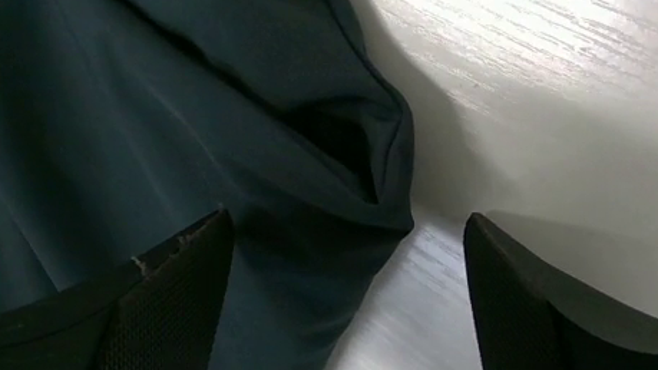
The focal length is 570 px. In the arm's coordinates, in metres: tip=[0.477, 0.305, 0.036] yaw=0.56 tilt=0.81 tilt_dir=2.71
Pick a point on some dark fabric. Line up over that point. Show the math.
Dark fabric: at (132, 63)
Going straight down, the gripper lands at: (347, 224)
Error right in the picture ≈ -0.059 m
Error up in the picture ≈ 0.041 m
Picture right, in the arm's axes = (cos(yaw), sin(yaw)) = (cos(0.56), sin(0.56)) = (0.847, 0.531)
Picture up, in the arm's axes = (-sin(yaw), cos(yaw)) = (-0.531, 0.847)
Move = error right · picture right + error up · picture up = -0.059 · (0.847, 0.531) + 0.041 · (-0.531, 0.847) = (-0.072, 0.003) m
Goal = tip + move = (0.477, 0.305) + (-0.072, 0.003) = (0.405, 0.308) m
Distance to move = √((-0.072)² + 0.003²) = 0.072 m
Lined up to begin with (within 0.02 m)? 0.072 ≥ 0.02, so no
